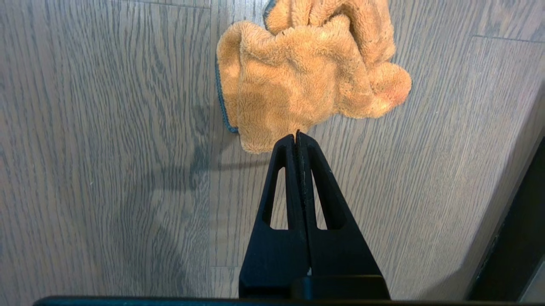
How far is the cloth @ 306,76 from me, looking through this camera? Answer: 0.233 metres
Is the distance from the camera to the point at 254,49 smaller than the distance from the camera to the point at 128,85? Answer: Yes
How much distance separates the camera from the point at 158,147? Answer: 0.289 metres
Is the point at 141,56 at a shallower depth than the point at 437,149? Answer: Yes
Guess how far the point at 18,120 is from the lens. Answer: 0.267 metres
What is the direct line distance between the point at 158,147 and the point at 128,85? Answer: 0.067 metres
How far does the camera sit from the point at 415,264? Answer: 0.362 metres
